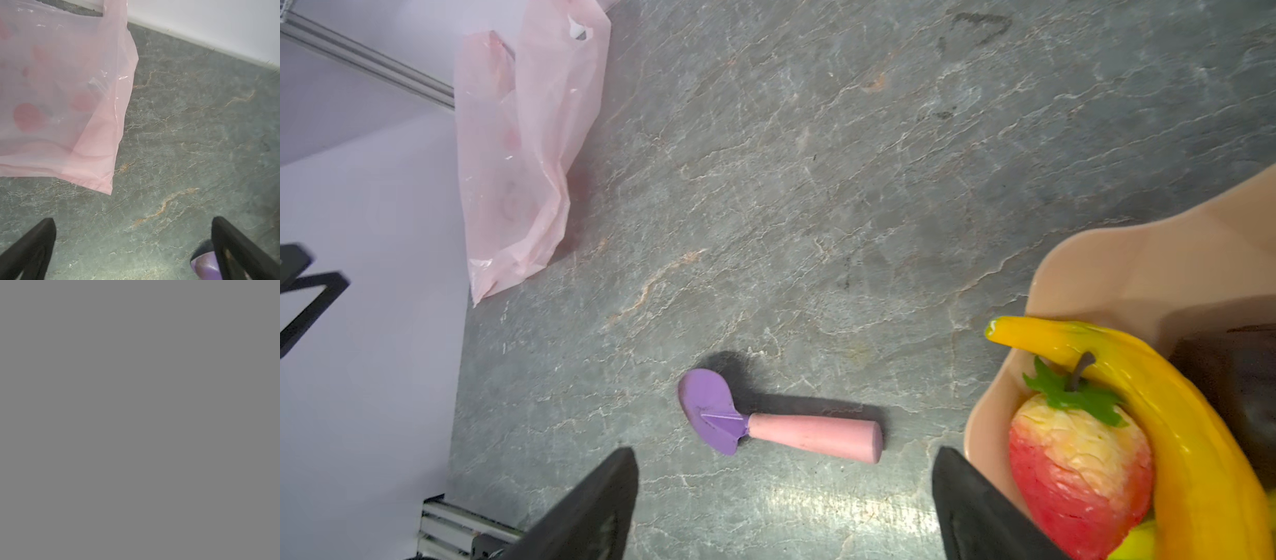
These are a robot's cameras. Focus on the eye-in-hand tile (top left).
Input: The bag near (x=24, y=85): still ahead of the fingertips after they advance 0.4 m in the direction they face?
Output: no
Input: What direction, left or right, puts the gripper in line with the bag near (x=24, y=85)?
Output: Should be left.
